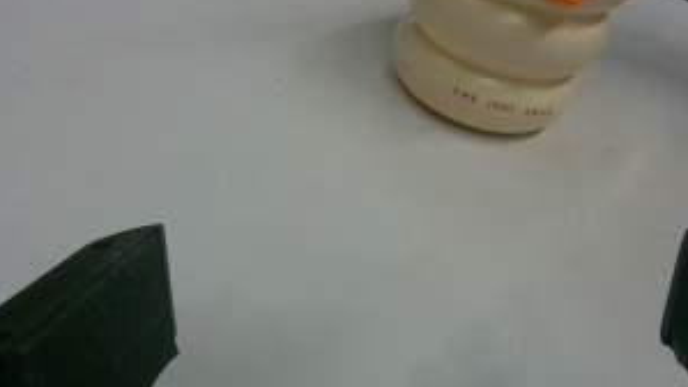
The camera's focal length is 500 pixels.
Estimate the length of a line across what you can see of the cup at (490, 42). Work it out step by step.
True span ≈ 10.1 cm
Edges: (394, 42), (604, 42)
Span in the image = 604 − 394 = 210 px
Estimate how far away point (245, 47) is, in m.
0.270
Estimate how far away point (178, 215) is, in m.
0.183
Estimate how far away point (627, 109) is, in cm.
31.8
